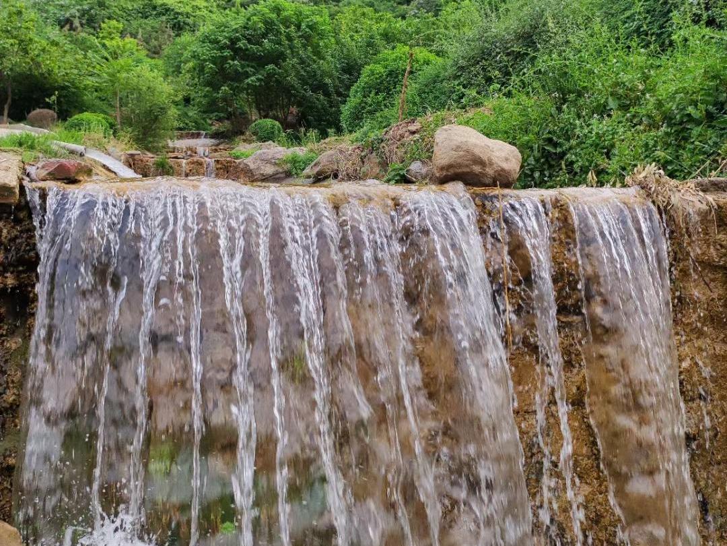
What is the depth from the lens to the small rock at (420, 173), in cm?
615.4
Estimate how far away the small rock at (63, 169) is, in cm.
325.2
